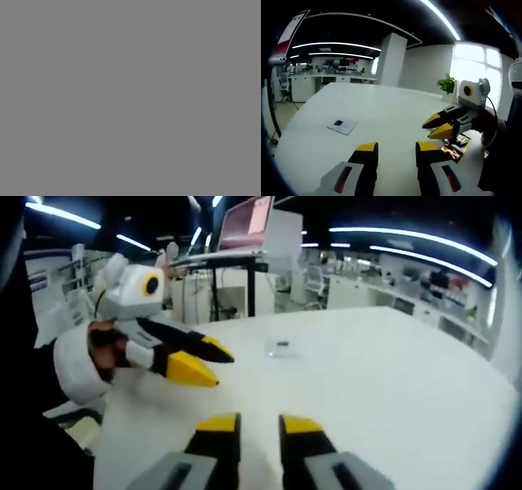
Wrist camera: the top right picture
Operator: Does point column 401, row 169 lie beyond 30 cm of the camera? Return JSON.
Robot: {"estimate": false}
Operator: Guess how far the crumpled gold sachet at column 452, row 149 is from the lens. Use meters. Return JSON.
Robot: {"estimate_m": 0.152}
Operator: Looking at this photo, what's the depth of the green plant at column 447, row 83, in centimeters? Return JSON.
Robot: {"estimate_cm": 95.0}
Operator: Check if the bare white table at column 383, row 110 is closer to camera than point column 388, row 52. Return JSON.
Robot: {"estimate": true}
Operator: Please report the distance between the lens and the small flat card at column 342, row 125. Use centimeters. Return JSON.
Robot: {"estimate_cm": 17.5}
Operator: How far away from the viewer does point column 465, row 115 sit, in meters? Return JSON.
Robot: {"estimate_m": 0.146}
